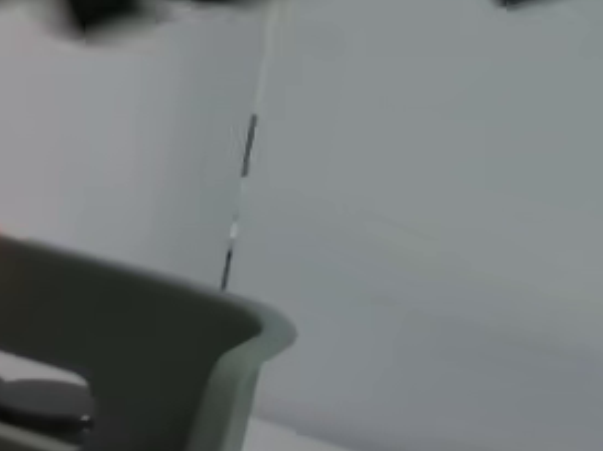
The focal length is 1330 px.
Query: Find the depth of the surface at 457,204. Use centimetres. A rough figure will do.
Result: Close to 87 cm.
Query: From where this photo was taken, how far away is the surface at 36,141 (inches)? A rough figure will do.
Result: It's about 27 in away.
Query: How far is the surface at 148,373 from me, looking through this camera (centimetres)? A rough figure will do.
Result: I'd say 42 cm.
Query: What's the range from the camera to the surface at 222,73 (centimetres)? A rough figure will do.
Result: I'd estimate 87 cm.
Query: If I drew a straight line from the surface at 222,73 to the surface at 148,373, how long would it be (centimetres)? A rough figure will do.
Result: That's roughly 47 cm.
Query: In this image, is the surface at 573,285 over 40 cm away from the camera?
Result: Yep.
